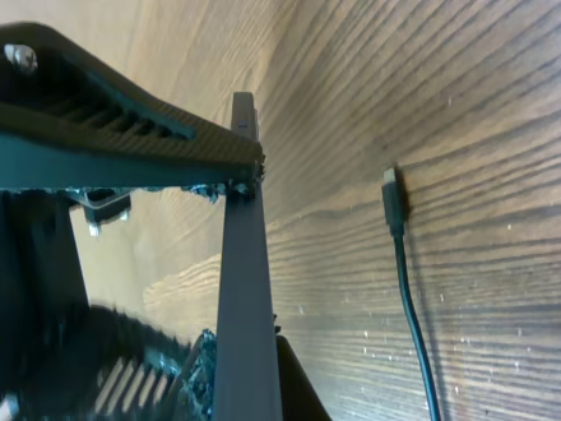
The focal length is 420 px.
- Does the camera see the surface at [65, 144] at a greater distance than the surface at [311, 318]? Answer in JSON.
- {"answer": false}
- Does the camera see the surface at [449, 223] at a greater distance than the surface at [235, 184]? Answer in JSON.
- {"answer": true}
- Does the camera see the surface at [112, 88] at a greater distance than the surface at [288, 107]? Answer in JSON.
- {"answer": false}
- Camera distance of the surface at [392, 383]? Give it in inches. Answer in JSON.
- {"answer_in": 9.2}
